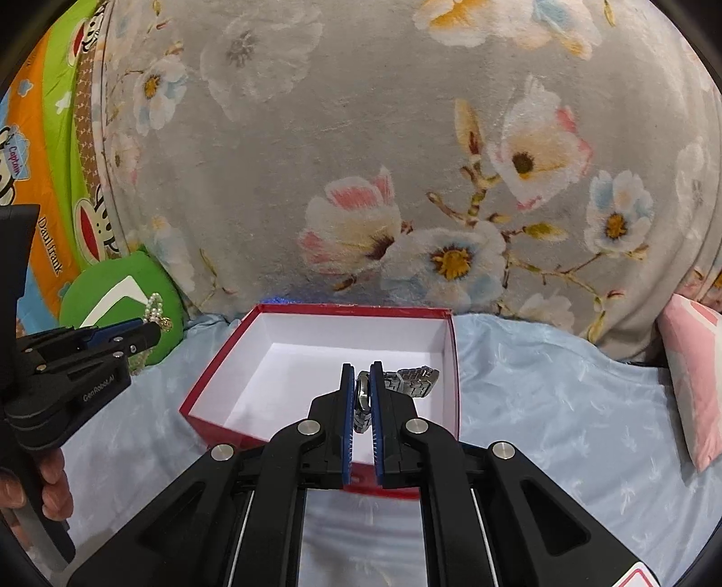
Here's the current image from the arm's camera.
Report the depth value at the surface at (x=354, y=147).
It's 13.6 inches away.
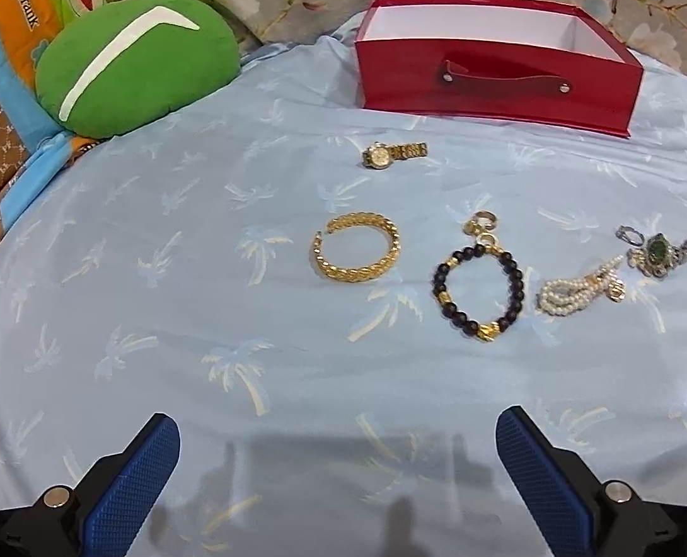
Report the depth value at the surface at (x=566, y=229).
It's 9.9 inches away.
